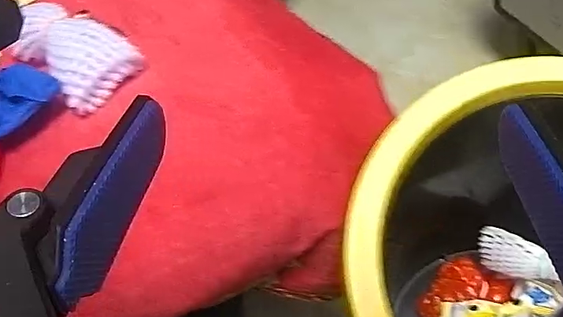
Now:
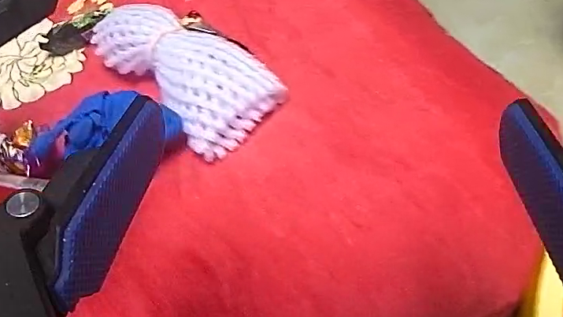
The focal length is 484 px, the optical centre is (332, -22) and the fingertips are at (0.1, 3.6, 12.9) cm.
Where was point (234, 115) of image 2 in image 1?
[99, 76]
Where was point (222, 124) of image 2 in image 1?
[90, 84]
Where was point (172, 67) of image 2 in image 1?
[54, 44]
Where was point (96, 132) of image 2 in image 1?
out of view
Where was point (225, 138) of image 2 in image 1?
[94, 96]
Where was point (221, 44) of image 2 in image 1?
[95, 26]
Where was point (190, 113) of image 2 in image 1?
[66, 78]
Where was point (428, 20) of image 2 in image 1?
[276, 1]
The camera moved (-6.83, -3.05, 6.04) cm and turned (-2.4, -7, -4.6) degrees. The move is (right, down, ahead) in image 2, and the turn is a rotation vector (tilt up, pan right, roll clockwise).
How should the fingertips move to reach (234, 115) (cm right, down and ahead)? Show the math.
Same point in image 1: (99, 76)
Lens distortion: noticeable, but triangulation still works here
Without the rotation = (99, 76) rotated by (2.4, 7, 4.6) degrees = (164, 35)
Parallax in y = 35 − 115 = -80 px
Pixels from centre = 35 − (-22) = 57 px
Depth = (focal length × move down − pixels from centre × move ahead) ÷ parallax = (484 × (-3.05) − 57 × 6.04) ÷ (-80) = (-1476.2 − 344.28) ÷ (-80) = -1820.48 ÷ (-80) = 22.8 cm
Right of the camera ≈ -4.8 cm
Down from the camera ≈ 6.7 cm
From the fingertips = (right, down, depth) − fingertips = (-4.8, 6.7, 22.8) − (0.1, 3.6, 12.9) = (-4.9, 3.1, 9.9) cm
Between the fingers? no
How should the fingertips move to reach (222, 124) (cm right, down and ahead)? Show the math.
Same point in image 1: (90, 84)
Lens distortion: noticeable, but triangulation still works here
Without the rotation = (90, 84) rotated by (2.4, 7, 4.6) degrees = (155, 42)
Parallax in y = 42 − 124 = -82 px
Pixels from centre = 42 − (-22) = 64 px
Depth = (focal length × move down − pixels from centre × move ahead) ÷ parallax = (484 × (-3.05) − 64 × 6.04) ÷ (-82) = (-1476.2 − 386.56) ÷ (-82) = -1862.76 ÷ (-82) = 22.7 cm
Right of the camera ≈ -5.5 cm
Down from the camera ≈ 7.2 cm
From the fingertips = (right, down, depth) − fingertips = (-5.5, 7.2, 22.7) − (0.1, 3.6, 12.9) = (-5.6, 3.6, 9.8) cm
Between the fingers? no
